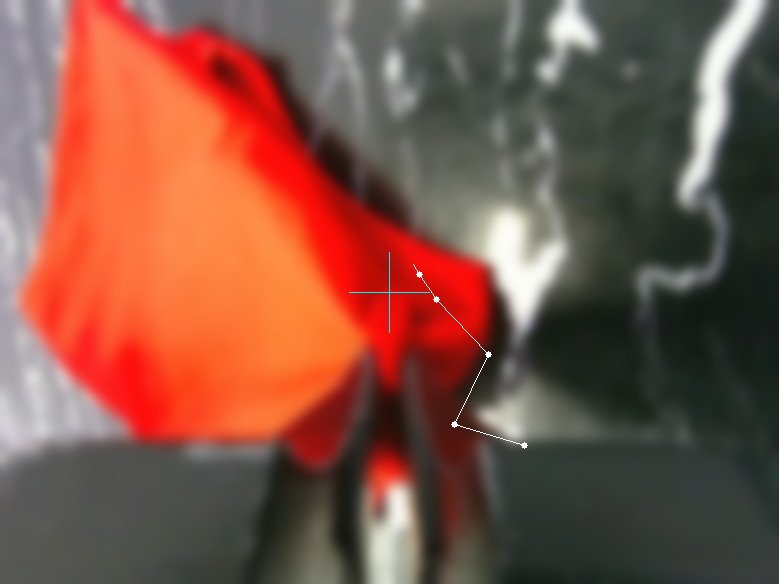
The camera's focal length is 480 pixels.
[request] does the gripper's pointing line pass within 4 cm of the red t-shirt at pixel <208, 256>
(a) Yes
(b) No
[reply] b
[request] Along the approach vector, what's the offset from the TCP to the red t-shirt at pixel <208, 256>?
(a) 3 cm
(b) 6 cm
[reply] b
